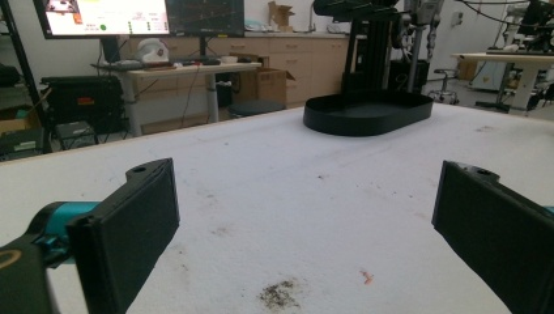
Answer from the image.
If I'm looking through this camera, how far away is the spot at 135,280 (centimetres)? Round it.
7 cm
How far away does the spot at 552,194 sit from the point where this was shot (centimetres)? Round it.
28 cm
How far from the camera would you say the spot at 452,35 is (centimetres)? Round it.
322 cm
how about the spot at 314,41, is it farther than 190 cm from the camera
Yes
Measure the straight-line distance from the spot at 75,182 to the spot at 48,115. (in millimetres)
1788 mm
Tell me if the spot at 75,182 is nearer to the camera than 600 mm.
Yes
